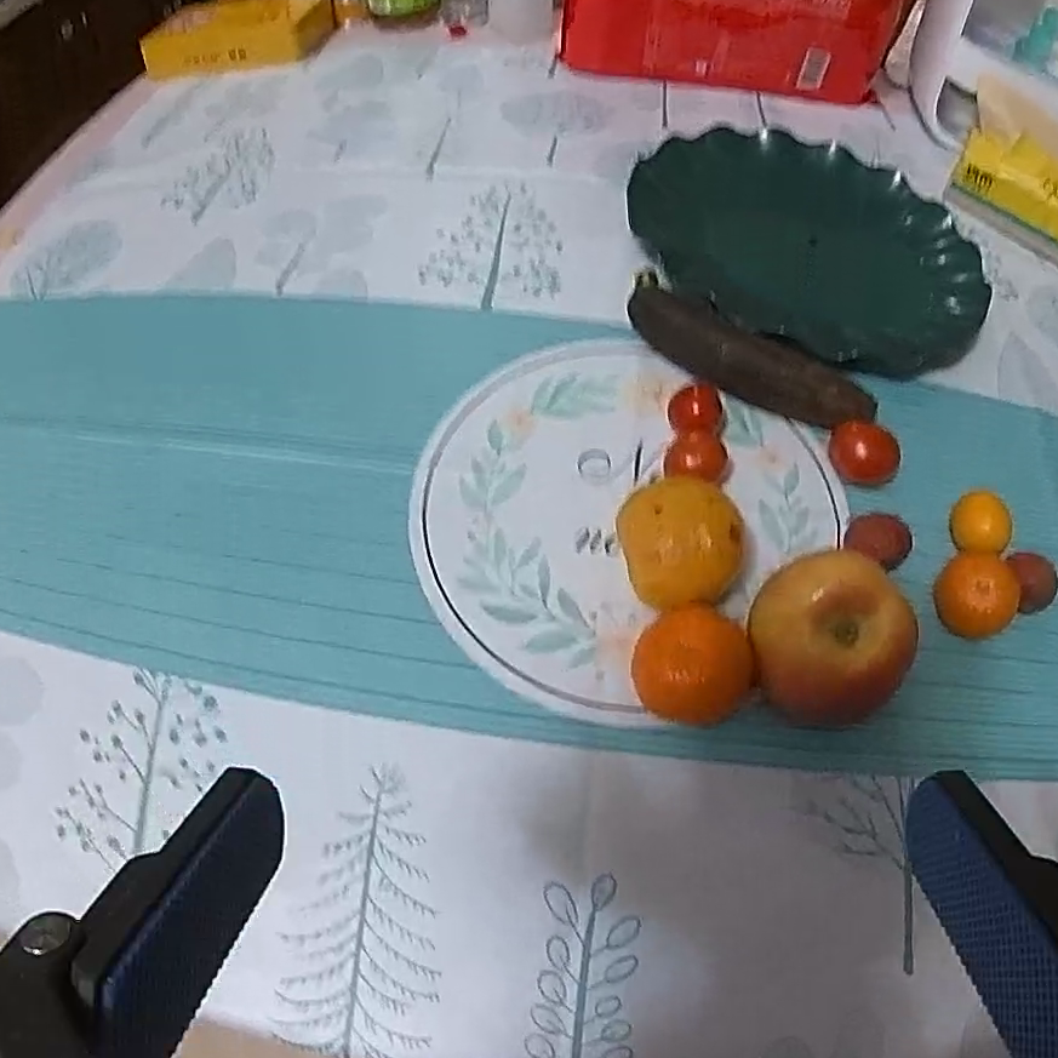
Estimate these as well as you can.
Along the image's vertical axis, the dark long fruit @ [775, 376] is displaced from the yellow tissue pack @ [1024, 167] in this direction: down.
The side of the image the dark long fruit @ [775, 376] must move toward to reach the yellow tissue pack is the right.
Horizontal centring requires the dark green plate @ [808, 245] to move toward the left.
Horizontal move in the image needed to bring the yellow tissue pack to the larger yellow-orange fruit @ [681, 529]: left.
